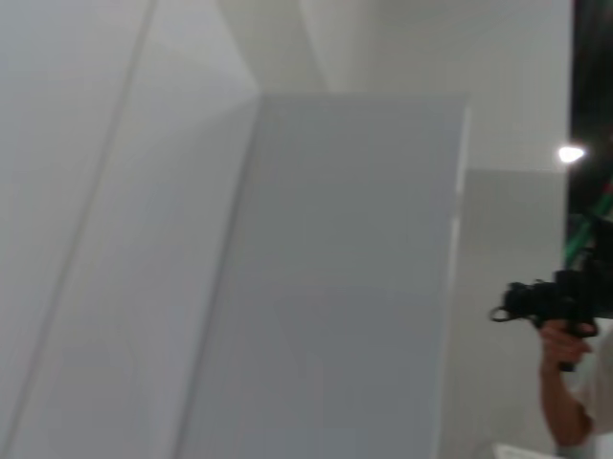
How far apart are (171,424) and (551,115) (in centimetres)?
187.5

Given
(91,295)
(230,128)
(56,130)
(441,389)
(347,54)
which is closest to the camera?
(56,130)

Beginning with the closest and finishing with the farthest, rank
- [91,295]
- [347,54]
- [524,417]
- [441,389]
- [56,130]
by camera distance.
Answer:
[56,130]
[91,295]
[441,389]
[524,417]
[347,54]

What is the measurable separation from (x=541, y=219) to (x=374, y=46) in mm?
994

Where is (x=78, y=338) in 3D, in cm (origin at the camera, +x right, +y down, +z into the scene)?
(-25.6, 12.3, 67.7)

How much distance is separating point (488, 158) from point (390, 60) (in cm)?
59.7

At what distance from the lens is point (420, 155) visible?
104.8cm

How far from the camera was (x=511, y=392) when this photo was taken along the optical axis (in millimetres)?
1915

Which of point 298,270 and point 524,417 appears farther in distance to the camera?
point 524,417

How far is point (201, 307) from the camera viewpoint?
100.3 centimetres

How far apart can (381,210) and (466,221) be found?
3.921ft

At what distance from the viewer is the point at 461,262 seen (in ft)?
6.831

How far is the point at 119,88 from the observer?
0.714 m

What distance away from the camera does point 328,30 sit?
1892mm

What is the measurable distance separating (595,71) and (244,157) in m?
3.876

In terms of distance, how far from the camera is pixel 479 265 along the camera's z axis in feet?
6.784

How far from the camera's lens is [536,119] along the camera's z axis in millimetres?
2218

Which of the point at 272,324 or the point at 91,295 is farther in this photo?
the point at 272,324

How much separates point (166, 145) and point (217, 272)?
11.50 inches

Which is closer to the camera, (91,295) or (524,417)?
(91,295)

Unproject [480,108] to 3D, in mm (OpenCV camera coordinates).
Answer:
(698, -481, 2276)

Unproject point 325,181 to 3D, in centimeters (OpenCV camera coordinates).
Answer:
(4.6, -9.3, 106.4)

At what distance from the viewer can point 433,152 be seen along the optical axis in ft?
3.434
